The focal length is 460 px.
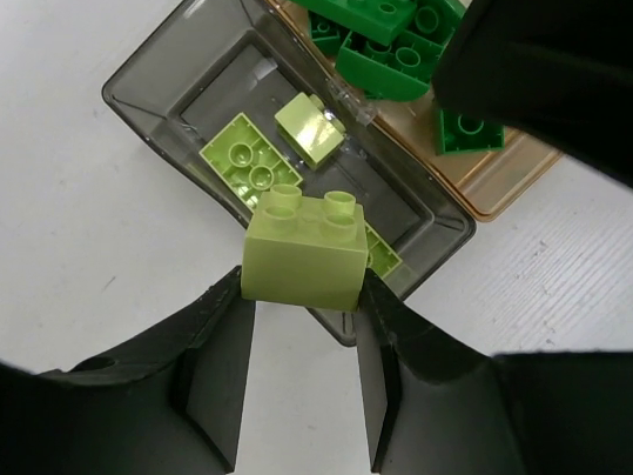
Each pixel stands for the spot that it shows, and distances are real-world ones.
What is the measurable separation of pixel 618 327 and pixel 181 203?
26.2 centimetres

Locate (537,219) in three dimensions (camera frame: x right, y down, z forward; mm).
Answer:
(125, -10, 258)

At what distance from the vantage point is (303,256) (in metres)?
0.116

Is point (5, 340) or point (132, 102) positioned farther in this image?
point (5, 340)

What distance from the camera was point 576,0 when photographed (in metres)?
0.081

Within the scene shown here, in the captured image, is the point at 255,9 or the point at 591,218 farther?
the point at 591,218

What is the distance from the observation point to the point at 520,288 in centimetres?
26.2

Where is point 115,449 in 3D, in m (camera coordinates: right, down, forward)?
(-0.025, 0.026, 0.057)

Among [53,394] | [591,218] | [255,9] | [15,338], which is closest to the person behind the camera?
[53,394]

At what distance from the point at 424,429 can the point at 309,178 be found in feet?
0.694

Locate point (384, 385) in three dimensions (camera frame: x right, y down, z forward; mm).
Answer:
(12, 26, 82)

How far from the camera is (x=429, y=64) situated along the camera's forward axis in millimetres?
228

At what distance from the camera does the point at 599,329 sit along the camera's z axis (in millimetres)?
263

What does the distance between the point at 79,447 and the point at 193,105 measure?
23.5 centimetres

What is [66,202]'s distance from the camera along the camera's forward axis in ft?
0.885

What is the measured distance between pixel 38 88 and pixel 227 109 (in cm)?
11.2

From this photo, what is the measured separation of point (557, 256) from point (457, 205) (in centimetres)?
10.2

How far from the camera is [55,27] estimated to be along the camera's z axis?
25.9cm

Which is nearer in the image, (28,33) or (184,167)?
(184,167)

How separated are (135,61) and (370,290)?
15.1 centimetres

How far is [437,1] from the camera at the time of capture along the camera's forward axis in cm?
21.9

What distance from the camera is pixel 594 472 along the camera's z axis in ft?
0.095

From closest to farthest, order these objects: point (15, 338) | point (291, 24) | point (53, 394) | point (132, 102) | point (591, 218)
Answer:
1. point (53, 394)
2. point (291, 24)
3. point (132, 102)
4. point (591, 218)
5. point (15, 338)
